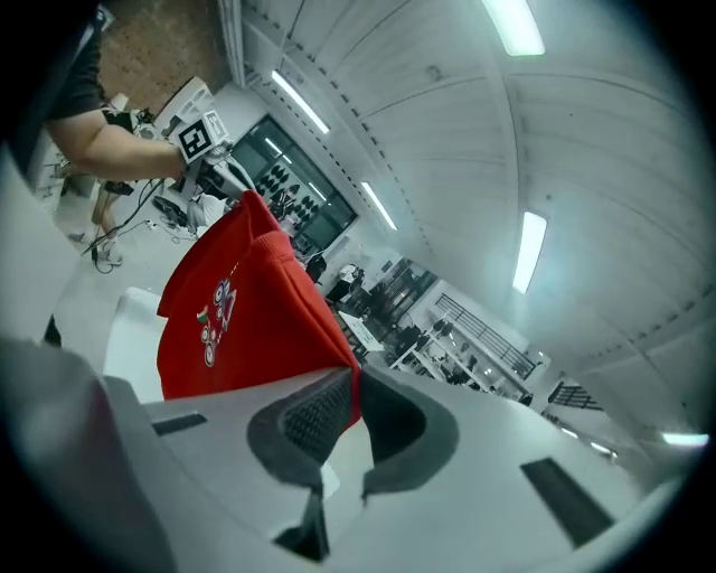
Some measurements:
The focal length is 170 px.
Question: The point at (448, 162) to the point at (501, 223), how far? Report lengths in centimeters.
Answer: 90cm

Question: Between the point at (402, 147) and the point at (501, 223), what's closest to the camera?
Answer: the point at (501, 223)

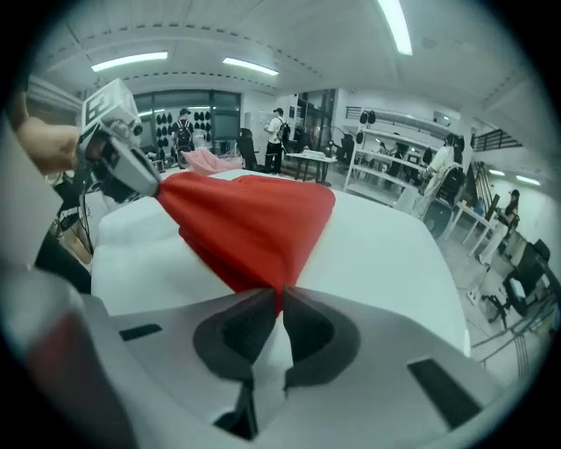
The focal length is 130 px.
Question: The point at (200, 153) to the point at (396, 197), how far? Report lengths in centimeters.
Answer: 405cm

Question: Between the point at (264, 124) and the point at (352, 161), what's closest to the camera?
Answer: the point at (352, 161)

